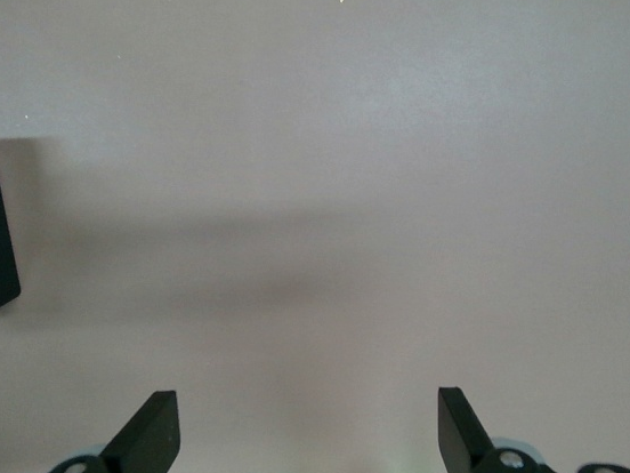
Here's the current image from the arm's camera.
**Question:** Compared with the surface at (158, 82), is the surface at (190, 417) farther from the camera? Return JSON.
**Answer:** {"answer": true}

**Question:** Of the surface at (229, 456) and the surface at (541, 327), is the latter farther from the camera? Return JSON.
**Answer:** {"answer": false}

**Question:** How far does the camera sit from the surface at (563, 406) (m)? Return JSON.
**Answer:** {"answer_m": 0.639}

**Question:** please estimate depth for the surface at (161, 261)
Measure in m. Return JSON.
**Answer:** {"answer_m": 0.648}

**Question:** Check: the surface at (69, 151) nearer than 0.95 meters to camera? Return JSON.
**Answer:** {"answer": true}

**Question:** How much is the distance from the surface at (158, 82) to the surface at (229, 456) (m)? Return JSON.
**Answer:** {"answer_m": 0.571}

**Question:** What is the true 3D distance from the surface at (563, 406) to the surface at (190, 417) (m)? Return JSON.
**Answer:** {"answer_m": 0.572}

